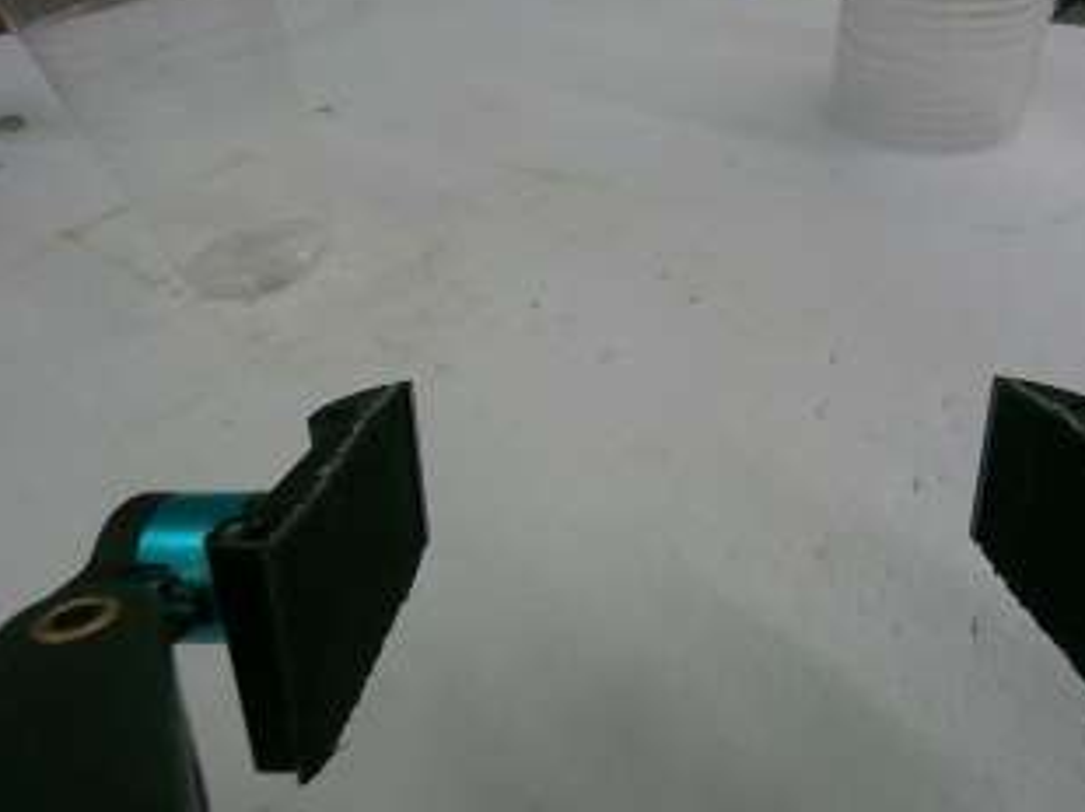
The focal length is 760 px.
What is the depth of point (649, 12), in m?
0.41
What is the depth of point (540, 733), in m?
0.12
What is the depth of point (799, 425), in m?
0.17
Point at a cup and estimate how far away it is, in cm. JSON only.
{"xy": [159, 50], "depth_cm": 18.0}
